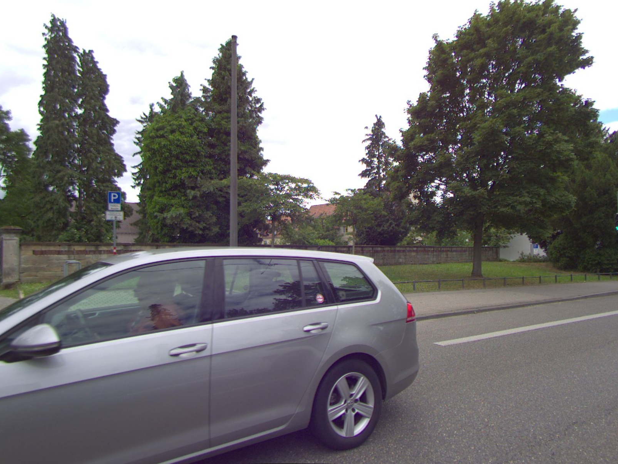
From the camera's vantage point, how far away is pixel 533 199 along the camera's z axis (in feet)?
48.8

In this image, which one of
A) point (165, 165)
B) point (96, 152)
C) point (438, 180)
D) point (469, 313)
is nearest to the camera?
point (469, 313)

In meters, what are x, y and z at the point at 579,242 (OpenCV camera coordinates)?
(16.89, 0.62, 24.55)

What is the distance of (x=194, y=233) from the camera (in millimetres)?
17729

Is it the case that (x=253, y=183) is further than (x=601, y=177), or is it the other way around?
(x=601, y=177)

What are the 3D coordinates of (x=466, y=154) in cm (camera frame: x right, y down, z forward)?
(612, -289, 1511)

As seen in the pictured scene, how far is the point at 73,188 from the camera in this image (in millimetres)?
29158

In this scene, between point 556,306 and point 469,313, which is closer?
point 469,313

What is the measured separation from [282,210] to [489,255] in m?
24.8

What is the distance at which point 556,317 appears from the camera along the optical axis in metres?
8.52

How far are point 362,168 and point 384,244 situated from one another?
5.37m

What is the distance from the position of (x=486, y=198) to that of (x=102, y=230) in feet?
92.5

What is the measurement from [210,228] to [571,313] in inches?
552

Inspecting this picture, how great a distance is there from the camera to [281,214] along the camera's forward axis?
703 inches

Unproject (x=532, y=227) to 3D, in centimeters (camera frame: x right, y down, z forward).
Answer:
(930, -18, 1630)

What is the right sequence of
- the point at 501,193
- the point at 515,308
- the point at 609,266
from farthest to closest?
the point at 609,266 → the point at 501,193 → the point at 515,308

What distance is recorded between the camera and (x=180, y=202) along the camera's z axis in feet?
56.0

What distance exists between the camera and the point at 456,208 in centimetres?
1581

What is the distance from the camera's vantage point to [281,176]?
16.2m

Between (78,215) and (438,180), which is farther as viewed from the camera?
(78,215)

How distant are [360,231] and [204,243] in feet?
39.1

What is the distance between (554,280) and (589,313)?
887cm

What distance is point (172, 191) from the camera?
17224mm
